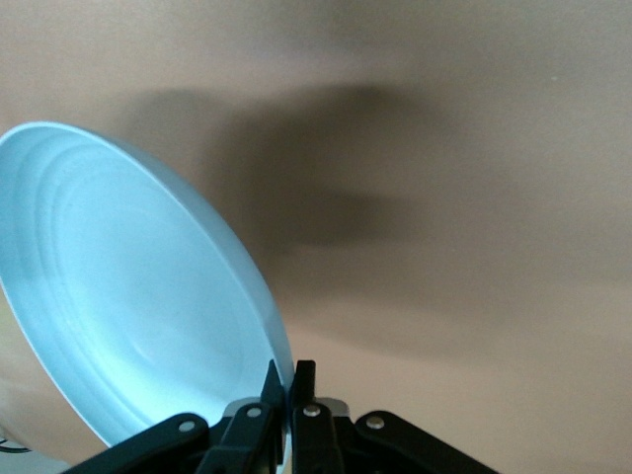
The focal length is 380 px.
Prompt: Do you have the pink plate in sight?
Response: nope

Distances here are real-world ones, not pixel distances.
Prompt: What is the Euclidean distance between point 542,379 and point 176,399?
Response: 24.9 centimetres

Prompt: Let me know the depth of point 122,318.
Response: 21.8 centimetres

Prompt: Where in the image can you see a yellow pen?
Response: I can't answer that: there isn't a yellow pen in the photo.

